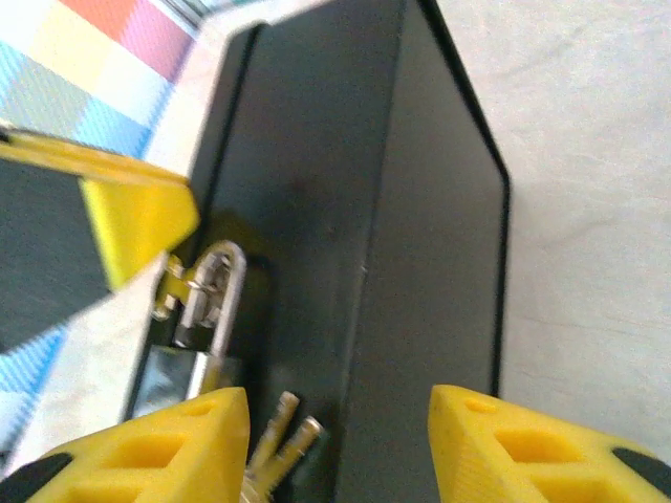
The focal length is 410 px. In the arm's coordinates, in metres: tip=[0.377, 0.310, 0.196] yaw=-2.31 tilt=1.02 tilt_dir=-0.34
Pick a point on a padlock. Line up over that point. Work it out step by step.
Padlock: at (178, 369)
Going straight down, the gripper lands at: (337, 408)
Gap right in the picture ≈ -0.048 m
Gap up in the picture ≈ 0.013 m
Picture right, in the arm's axes = (cos(yaw), sin(yaw)) = (cos(-2.31), sin(-2.31)) = (-0.674, -0.739)
Picture up, in the arm's axes = (-sin(yaw), cos(yaw)) = (0.739, -0.674)
Move = gap right × picture right + gap up × picture up = -0.048 × (-0.674, -0.739) + 0.013 × (0.739, -0.674) = (0.042, 0.027) m
New position = tip + move = (0.377, 0.310) + (0.042, 0.027) = (0.419, 0.337) m
Distance to move = √(0.042² + 0.027²) = 0.050 m
Lined up to begin with (within 0.02 m)? 0.050 ≥ 0.02, so no
